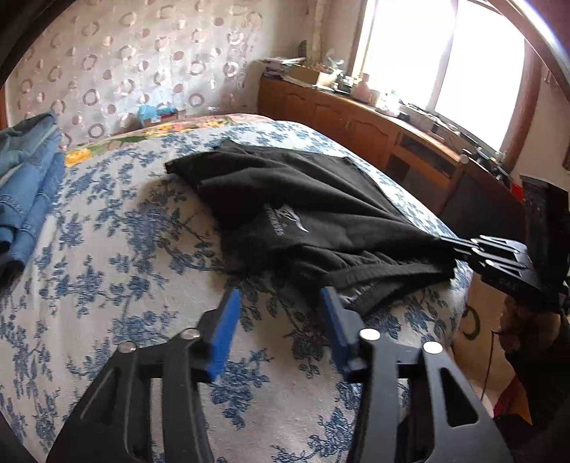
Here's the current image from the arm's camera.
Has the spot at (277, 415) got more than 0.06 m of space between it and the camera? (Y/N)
Y
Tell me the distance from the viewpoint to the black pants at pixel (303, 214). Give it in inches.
7.6 in
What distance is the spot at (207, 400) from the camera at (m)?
0.097 m
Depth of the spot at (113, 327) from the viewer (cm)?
11.1 cm
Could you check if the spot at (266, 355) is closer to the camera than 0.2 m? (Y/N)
Y
